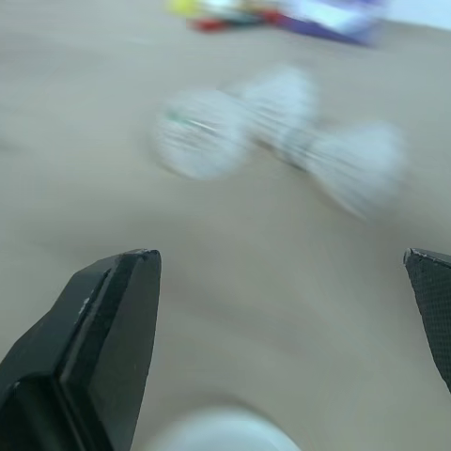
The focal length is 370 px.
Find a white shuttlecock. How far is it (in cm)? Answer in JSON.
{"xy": [203, 127], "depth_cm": 25.2}
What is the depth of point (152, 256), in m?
0.092
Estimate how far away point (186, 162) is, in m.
0.259
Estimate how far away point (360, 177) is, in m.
0.241
